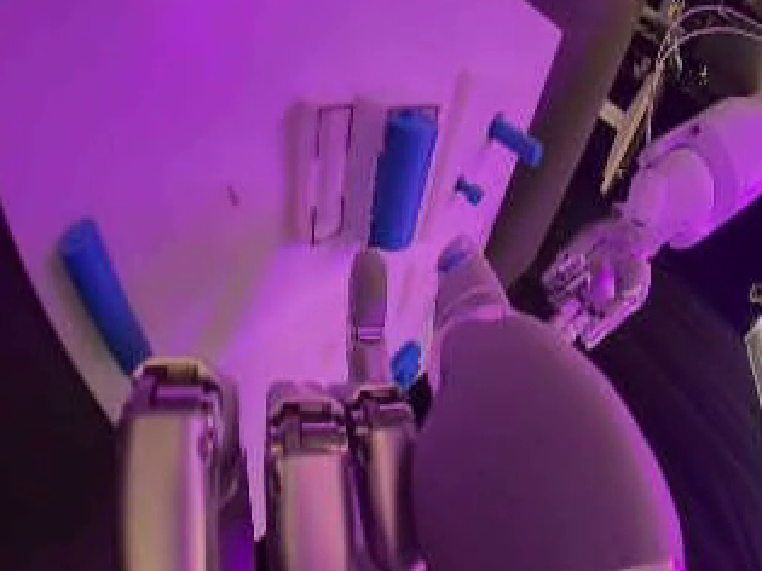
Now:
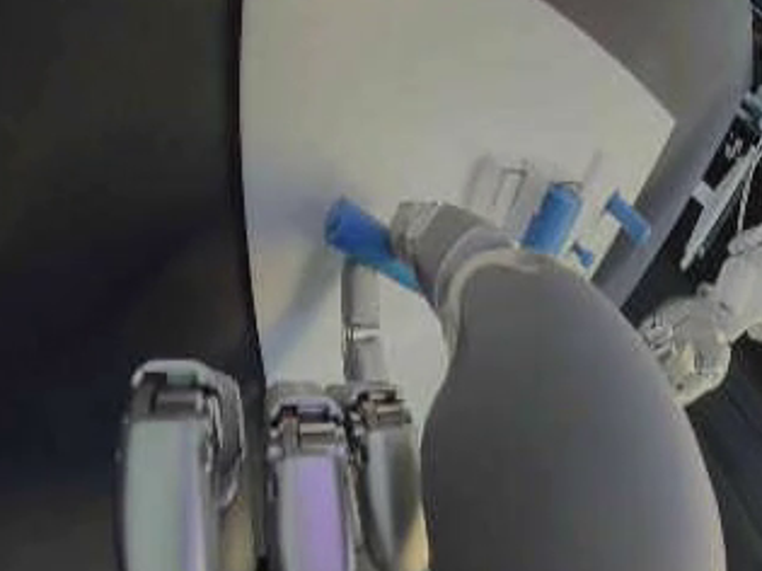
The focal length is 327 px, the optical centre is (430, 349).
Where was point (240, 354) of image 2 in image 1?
[72, 403]
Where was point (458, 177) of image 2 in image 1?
[269, 133]
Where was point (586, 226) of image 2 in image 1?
[468, 159]
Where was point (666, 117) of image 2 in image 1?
[551, 29]
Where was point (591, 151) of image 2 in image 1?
[455, 72]
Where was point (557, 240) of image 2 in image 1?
[413, 178]
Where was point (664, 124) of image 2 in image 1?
[551, 39]
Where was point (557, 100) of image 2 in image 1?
[390, 15]
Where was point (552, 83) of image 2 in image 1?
out of view
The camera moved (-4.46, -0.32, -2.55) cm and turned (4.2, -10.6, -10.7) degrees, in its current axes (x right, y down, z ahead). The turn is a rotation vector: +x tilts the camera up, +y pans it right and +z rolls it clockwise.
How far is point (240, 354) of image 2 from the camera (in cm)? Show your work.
Same point in image 1: (72, 403)
Lens distortion: too large to triangulate
Depth by eye ≈ 13.7 cm
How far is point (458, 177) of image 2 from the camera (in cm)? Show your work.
Same point in image 1: (269, 133)
Lens distortion: too large to triangulate
Depth by eye ≈ 15.4 cm
